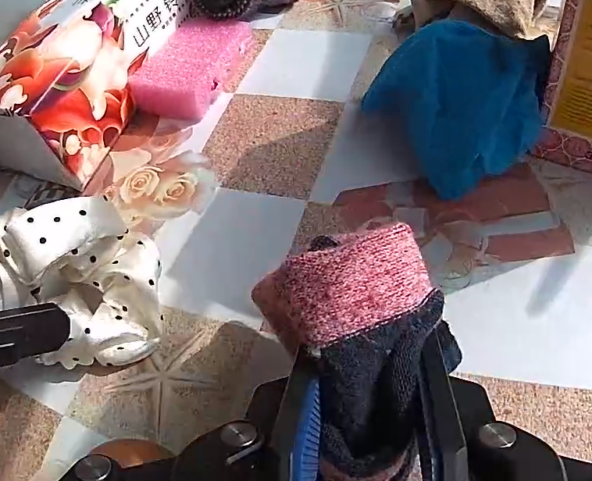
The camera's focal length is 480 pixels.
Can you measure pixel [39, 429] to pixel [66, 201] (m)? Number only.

0.10

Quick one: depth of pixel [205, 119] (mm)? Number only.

258

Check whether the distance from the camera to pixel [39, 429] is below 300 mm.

Yes

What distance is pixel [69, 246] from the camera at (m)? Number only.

0.15

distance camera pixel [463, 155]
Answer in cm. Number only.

18

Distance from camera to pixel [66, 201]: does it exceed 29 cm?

No

